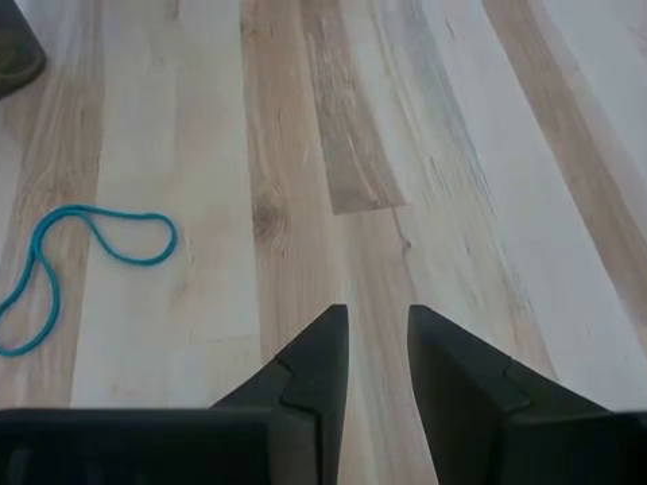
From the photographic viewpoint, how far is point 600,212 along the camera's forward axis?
0.751 feet

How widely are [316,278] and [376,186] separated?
0.210 ft

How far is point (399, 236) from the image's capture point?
229mm

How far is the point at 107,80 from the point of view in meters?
0.293

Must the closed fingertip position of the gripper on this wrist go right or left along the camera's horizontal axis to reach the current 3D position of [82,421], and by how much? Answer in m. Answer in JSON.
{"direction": "left", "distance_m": 0.034}

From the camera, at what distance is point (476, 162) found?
0.813 ft

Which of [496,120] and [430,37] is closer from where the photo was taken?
[496,120]

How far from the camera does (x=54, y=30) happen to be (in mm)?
318

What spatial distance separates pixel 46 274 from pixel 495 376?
0.772 feet

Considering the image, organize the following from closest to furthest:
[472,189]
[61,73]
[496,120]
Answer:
1. [472,189]
2. [496,120]
3. [61,73]

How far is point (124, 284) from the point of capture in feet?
0.735

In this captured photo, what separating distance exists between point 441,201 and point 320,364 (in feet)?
0.599

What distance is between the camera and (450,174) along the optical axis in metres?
0.245

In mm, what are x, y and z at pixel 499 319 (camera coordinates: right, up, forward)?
(84, -37, 205)

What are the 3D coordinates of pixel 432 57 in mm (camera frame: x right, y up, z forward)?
(73, 124, 289)

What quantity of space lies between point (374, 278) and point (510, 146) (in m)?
0.117

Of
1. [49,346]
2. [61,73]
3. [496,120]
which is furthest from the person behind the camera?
[61,73]

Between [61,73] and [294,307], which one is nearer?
[294,307]

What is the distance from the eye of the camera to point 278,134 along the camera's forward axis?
26.5 cm

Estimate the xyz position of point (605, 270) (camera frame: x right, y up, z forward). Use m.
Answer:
(0.142, -0.014, 0.214)

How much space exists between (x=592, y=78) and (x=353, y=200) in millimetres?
180

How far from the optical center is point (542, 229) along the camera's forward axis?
0.226 metres

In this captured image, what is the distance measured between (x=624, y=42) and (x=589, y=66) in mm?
38

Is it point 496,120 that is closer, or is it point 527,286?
point 527,286

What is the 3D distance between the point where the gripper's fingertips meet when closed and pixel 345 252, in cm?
11.8

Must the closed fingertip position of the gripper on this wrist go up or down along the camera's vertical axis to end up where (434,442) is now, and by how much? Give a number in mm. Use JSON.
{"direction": "down", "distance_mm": 21}

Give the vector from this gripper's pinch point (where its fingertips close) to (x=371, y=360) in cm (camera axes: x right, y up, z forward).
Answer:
(0.8, -3.5, 9.1)
